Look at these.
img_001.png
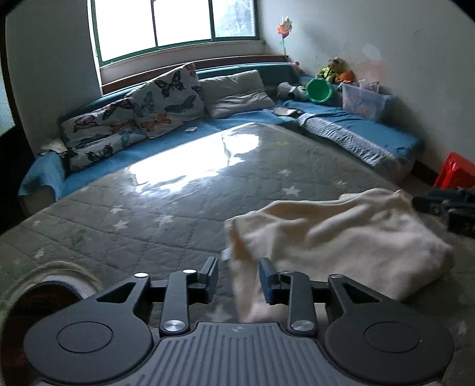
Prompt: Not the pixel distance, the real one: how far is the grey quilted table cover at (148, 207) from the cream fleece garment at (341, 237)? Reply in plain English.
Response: Looks like 0.27 m.

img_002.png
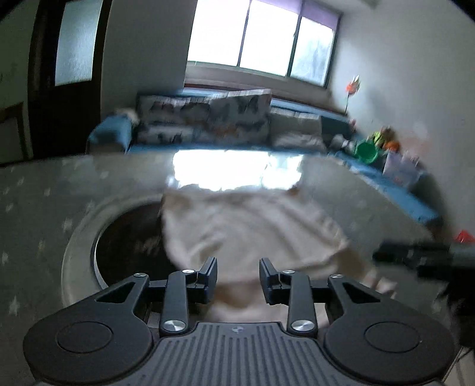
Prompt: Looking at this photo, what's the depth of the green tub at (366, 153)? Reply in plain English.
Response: The camera is 2.00 m from the green tub at (366, 153).

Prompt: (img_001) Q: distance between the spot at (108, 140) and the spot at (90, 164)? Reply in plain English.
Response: Close to 0.21 m.

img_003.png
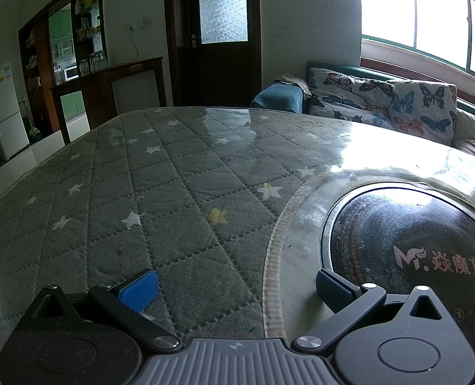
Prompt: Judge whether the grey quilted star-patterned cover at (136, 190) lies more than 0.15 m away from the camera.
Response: yes

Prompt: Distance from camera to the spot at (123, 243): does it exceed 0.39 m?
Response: no

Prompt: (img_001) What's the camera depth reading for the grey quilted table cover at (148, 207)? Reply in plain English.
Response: Close to 0.32 m.

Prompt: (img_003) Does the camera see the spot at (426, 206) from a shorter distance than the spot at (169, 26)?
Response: yes

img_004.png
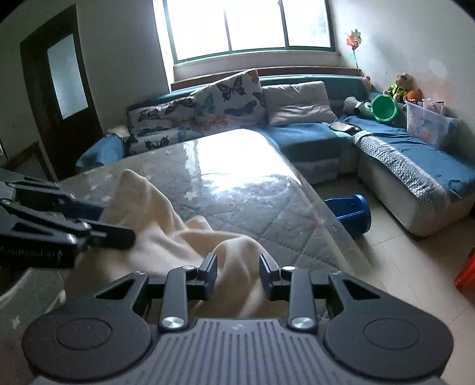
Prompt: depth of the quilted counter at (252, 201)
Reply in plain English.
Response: 0.31 m from the camera.

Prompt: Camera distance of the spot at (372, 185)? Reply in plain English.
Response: Looks like 1.30 m.

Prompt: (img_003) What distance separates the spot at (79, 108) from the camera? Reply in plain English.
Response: 3.16 m, roughly.

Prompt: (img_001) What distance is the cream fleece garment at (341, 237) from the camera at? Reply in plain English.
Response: 0.23 m, roughly.

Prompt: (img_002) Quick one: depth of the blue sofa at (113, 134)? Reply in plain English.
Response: Looks like 1.07 m.

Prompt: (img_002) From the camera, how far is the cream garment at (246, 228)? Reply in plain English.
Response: About 0.35 m from the camera.

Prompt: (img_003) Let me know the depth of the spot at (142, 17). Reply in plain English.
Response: Roughly 1.83 m from the viewpoint.

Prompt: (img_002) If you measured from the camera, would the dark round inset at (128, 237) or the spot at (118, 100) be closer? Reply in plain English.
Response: The dark round inset at (128, 237), by the look of it.

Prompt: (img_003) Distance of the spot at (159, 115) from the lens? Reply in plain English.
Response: I'd estimate 0.51 m.

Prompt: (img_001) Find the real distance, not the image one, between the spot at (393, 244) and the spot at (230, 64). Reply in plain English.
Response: Roughly 2.41 m in a straight line.

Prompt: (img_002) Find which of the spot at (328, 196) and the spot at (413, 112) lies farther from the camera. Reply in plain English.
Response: The spot at (413, 112) is more distant.

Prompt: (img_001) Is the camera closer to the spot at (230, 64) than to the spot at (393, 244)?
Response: no

